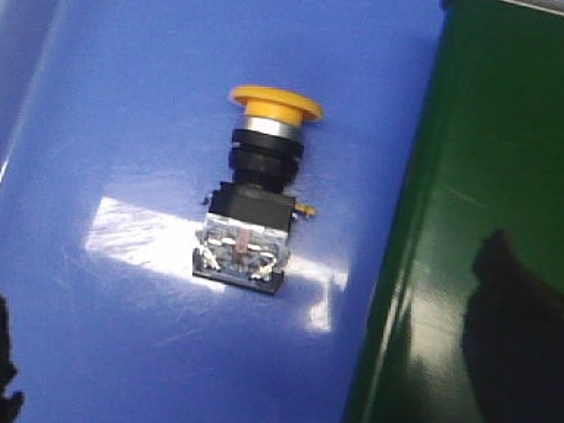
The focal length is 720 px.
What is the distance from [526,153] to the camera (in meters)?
0.24

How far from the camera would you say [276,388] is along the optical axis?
0.30 metres

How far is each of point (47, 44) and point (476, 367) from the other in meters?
0.26

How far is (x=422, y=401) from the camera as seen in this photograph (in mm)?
232

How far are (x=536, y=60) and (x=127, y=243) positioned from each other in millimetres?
175

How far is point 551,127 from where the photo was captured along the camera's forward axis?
24.4 cm

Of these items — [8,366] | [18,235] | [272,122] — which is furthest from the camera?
[18,235]

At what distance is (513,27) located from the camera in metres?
0.25

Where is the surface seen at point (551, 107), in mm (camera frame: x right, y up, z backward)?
(90, 35, -245)

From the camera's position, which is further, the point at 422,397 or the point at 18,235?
the point at 18,235

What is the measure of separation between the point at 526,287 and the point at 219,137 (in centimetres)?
22.3

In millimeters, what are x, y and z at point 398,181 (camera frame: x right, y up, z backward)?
(49, 13, -307)

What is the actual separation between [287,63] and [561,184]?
0.421ft

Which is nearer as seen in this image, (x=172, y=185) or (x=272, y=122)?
(x=272, y=122)

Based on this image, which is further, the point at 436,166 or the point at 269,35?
the point at 269,35

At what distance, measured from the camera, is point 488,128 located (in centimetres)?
24.5

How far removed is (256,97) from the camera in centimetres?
27.8

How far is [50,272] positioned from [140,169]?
2.25 inches

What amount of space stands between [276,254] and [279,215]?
15 mm

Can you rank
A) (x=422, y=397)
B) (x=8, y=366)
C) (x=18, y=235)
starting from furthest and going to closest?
1. (x=18, y=235)
2. (x=422, y=397)
3. (x=8, y=366)

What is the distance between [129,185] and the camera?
30.9cm

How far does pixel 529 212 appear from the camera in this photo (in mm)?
241

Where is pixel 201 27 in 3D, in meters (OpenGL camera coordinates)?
(-0.036, 0.083, -0.318)
